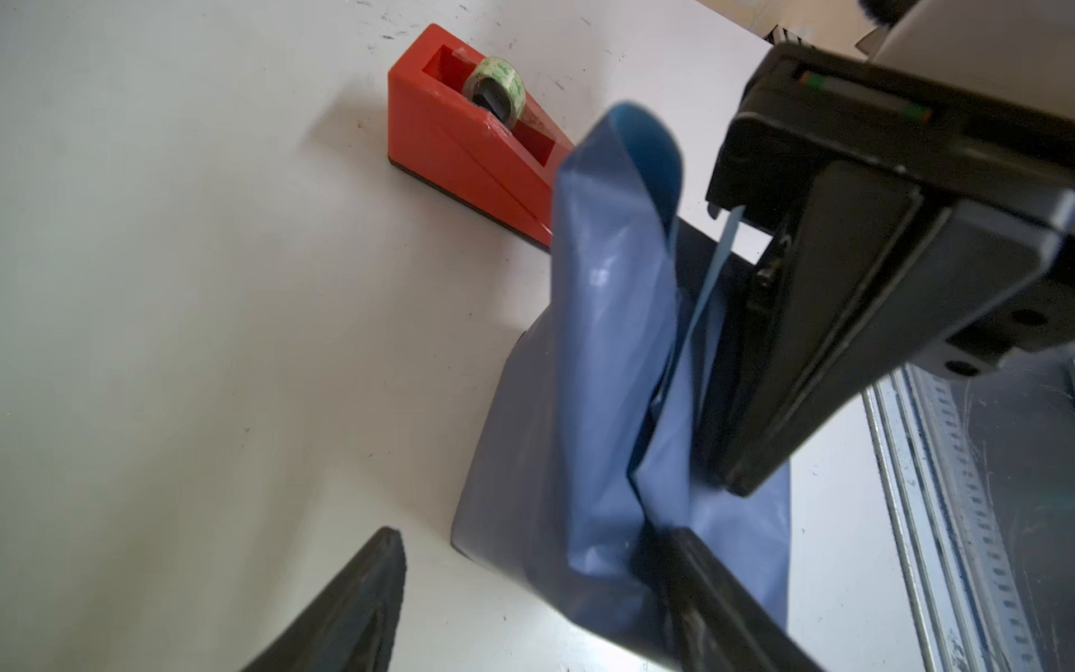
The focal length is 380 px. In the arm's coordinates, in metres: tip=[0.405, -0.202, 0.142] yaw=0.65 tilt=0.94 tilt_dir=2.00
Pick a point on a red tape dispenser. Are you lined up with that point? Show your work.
Red tape dispenser: at (471, 134)
Where the gripper would land, going straight down: (473, 533)
Gap right in the picture ~ -0.022 m
Gap up in the picture ~ 0.204 m
Picture right, in the arm's axes = (cos(yaw), sin(yaw)) = (cos(0.65), sin(0.65)) = (0.796, 0.605)
Picture up, in the arm's axes = (-sin(yaw), cos(yaw)) = (-0.605, 0.796)
Move = gap right * picture right + gap up * picture up = -0.022 * (0.796, 0.605) + 0.204 * (-0.605, 0.796) = (-0.141, 0.149) m
Target = tip + move = (0.405, -0.202) + (-0.141, 0.149) = (0.264, -0.053) m
Length of the move = sqrt((-0.141)**2 + 0.149**2) = 0.205 m
Lined up (within 0.02 m)? 0.205 >= 0.02, so no
